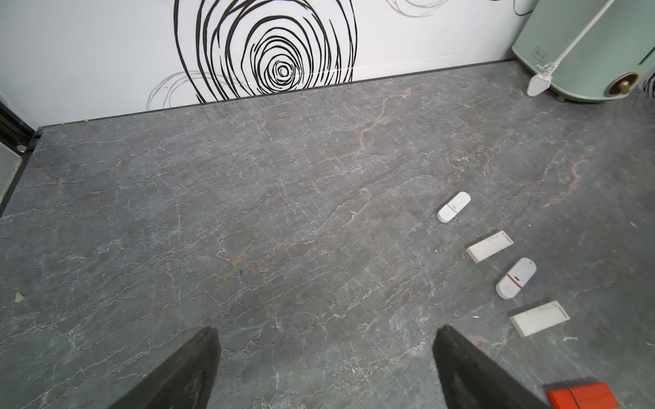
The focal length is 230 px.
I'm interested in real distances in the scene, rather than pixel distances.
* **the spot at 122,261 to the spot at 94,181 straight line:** 13.4 centimetres.
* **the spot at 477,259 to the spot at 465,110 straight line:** 28.6 centimetres.
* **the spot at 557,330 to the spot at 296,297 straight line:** 26.8 centimetres.
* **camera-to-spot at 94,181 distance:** 30.6 centimetres.
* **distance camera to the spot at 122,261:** 25.2 centimetres.
